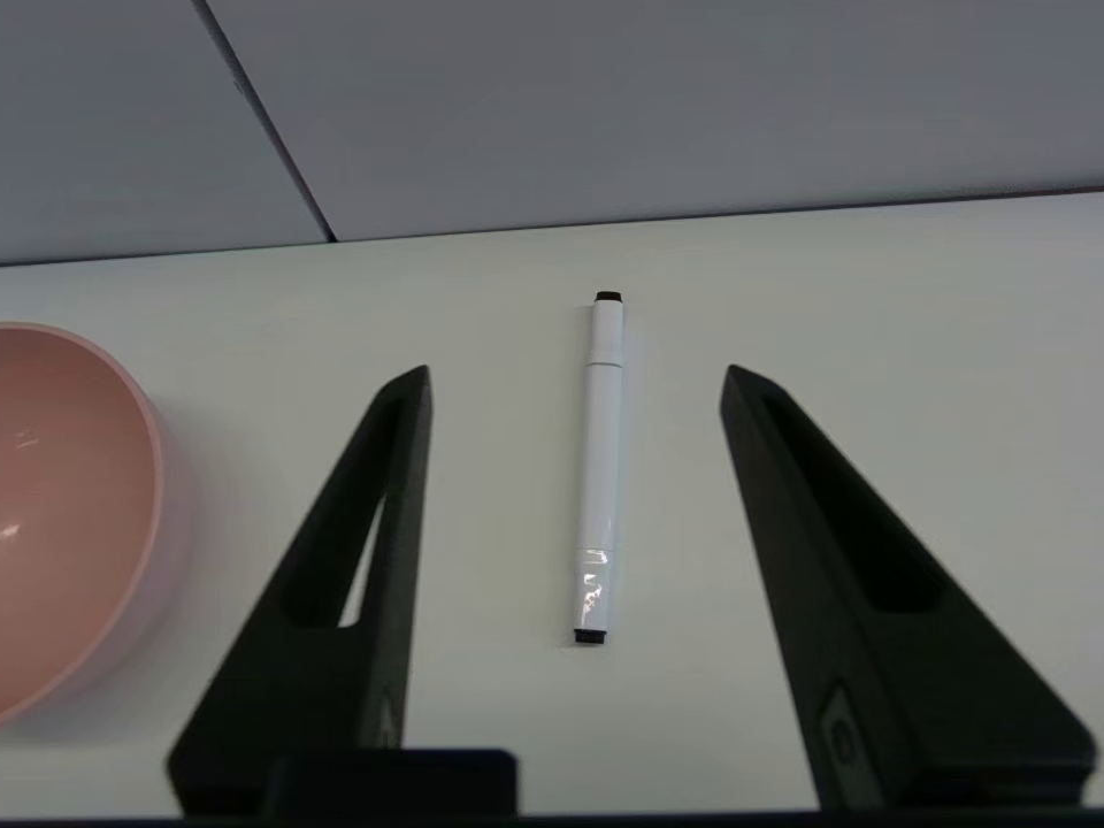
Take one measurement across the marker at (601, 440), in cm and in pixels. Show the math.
Actual span: about 16.5 cm
Endpoints: (593, 643), (607, 291)
Span in pixels = sqrt((607 - 593)^2 + (643 - 291)^2) = 352 px
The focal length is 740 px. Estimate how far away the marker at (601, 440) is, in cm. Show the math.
Distance = focal length * actual span / span in pixels = 740 * 16.5 / 352 = 34.7 cm
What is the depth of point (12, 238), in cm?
36.9
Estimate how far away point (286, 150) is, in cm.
31.3
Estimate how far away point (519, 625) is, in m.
0.311
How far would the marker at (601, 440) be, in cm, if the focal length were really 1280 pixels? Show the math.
Distance = focal length * actual span / span in pixels = 1280 * 16.5 / 352 = 60.0 cm
